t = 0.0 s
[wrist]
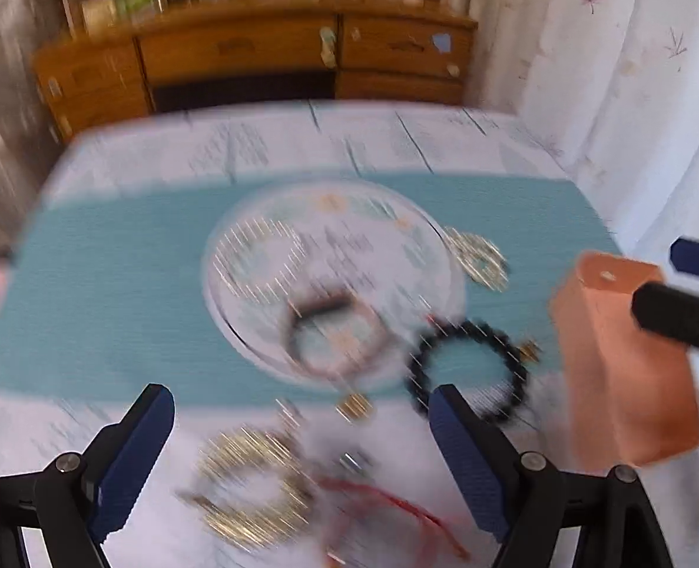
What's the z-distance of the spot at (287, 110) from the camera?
Roughly 42.7 centimeters
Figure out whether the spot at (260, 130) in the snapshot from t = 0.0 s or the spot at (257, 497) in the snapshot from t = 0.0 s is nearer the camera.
The spot at (257, 497) in the snapshot from t = 0.0 s
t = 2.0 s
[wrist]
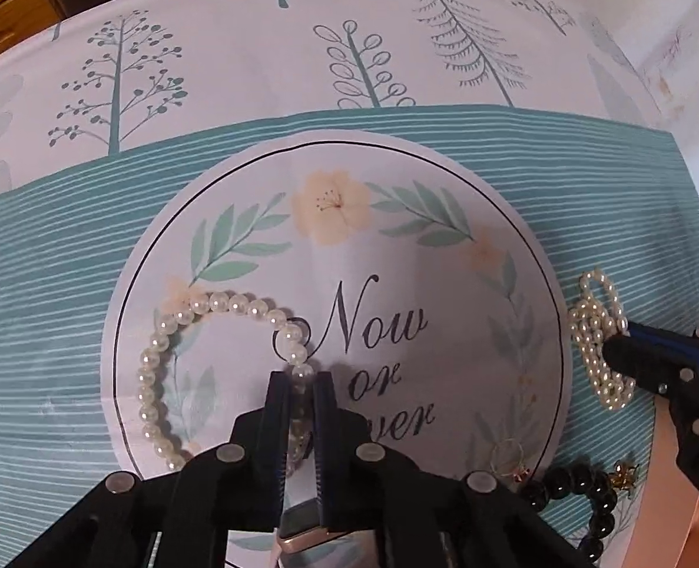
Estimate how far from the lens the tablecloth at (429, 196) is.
Roughly 15.1 centimeters
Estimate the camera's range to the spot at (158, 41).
Roughly 15.3 centimeters
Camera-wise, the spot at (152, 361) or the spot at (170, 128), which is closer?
The spot at (152, 361)
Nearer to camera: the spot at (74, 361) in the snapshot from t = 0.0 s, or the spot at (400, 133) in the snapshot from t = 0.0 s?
The spot at (74, 361) in the snapshot from t = 0.0 s
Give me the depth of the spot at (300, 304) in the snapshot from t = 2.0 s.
Roughly 13.4 centimeters
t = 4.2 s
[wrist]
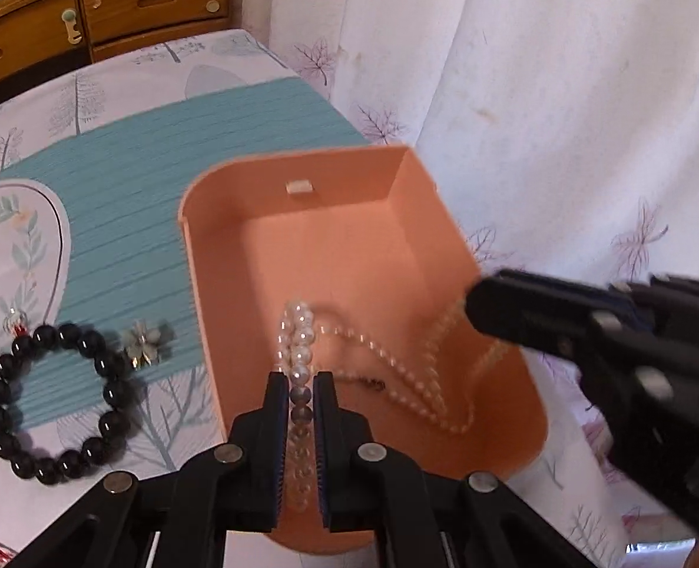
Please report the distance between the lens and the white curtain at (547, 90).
Roughly 22.6 centimeters
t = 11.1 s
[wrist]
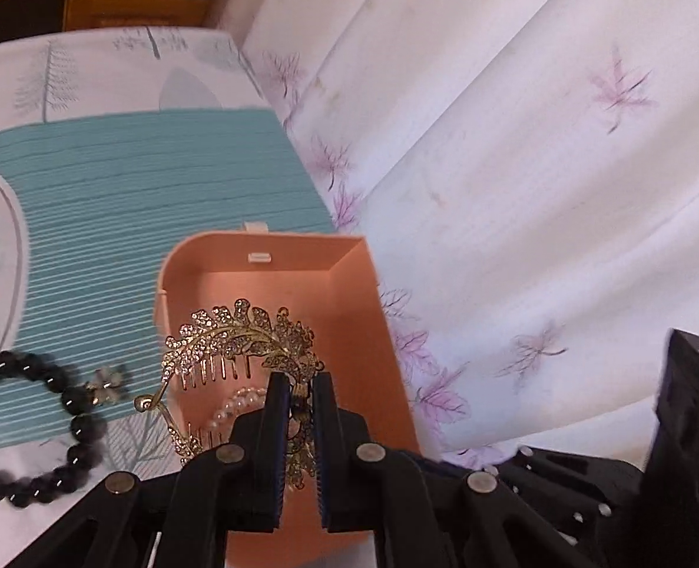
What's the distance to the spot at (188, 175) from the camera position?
Roughly 24.5 centimeters
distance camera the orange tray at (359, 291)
Roughly 24.5 centimeters
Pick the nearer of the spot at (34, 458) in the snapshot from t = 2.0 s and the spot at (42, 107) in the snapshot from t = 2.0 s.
The spot at (34, 458) in the snapshot from t = 2.0 s
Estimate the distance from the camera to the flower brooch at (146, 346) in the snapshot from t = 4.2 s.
Roughly 15.3 centimeters
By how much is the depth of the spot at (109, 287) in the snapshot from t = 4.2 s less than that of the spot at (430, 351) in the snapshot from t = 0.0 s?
7.0 centimeters
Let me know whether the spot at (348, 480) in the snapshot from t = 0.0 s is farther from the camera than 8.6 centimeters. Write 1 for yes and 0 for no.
1
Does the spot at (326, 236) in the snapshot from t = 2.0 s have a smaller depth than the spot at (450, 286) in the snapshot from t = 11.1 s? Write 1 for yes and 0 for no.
1
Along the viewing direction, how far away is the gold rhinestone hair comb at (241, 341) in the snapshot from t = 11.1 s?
Roughly 12.8 centimeters
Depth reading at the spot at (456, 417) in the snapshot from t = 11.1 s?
Roughly 38.0 centimeters
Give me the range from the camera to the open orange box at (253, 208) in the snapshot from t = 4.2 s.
Roughly 19.8 centimeters
